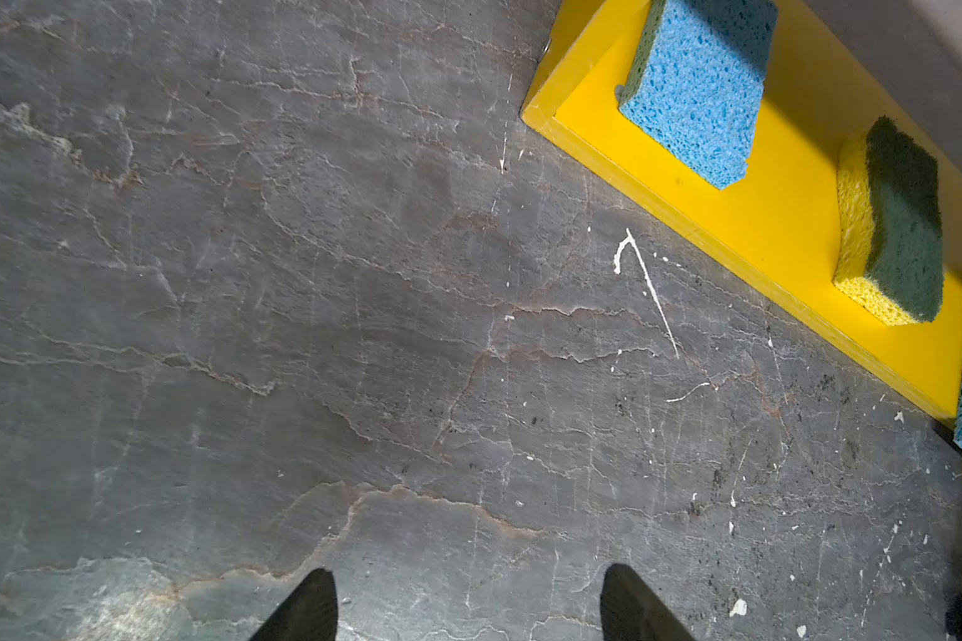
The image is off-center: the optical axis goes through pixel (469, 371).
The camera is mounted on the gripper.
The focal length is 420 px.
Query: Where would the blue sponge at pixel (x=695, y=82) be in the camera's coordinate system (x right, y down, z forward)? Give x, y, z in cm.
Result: (11.6, -13.3, 21.6)
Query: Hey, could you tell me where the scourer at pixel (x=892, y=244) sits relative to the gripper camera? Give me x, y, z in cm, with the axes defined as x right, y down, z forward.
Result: (25.4, -6.4, 25.2)
